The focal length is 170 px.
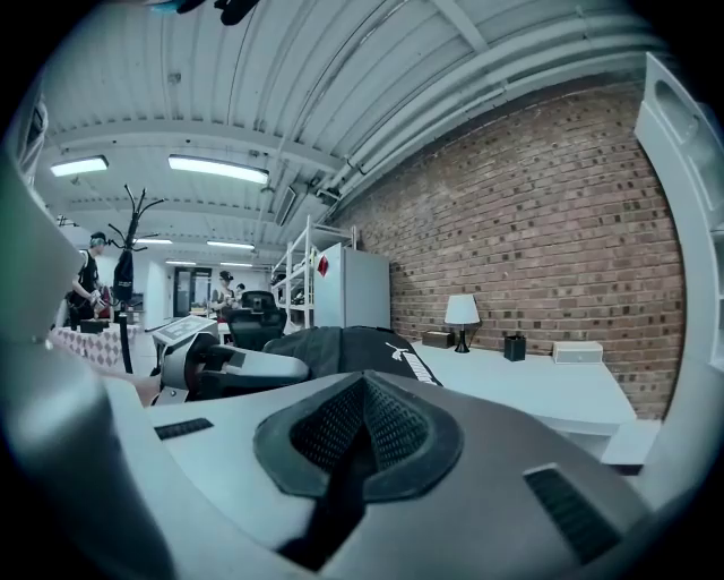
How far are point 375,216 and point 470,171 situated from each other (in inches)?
43.74

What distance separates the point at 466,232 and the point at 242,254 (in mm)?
5176

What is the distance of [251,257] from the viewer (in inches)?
168.74

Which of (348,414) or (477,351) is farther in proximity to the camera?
(477,351)

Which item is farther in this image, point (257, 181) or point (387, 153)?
point (257, 181)

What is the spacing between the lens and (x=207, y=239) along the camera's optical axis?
3568 mm

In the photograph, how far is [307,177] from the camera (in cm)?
228.2

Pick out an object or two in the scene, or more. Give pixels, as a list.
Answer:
- backpack [339, 346]
- table [544, 392]

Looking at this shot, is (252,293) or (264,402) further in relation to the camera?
(252,293)

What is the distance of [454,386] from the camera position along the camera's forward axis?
1.819 feet

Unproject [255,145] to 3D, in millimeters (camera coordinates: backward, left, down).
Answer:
(-1347, 1169, -1521)

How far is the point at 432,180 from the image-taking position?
4.231 ft

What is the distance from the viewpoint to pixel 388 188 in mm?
1737

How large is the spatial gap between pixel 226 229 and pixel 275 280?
2021mm

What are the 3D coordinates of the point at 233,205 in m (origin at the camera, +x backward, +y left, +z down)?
(-2.717, 2.565, -1.597)

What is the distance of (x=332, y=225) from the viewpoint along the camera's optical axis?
2.826m

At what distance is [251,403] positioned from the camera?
6.2 cm

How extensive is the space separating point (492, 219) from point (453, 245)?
332 mm
